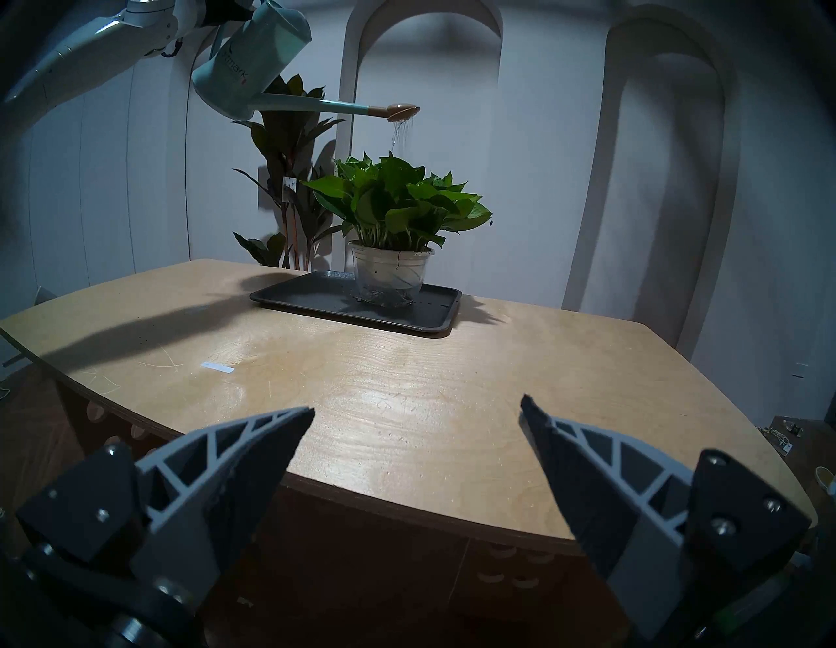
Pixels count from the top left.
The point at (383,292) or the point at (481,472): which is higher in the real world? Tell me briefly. The one that's higher is the point at (383,292).
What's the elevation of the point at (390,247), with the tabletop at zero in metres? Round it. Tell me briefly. Measured up from the tabletop, the point at (390,247) is at 0.12 m.
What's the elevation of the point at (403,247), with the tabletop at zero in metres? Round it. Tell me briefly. Relative to the tabletop, the height of the point at (403,247) is 0.12 m.
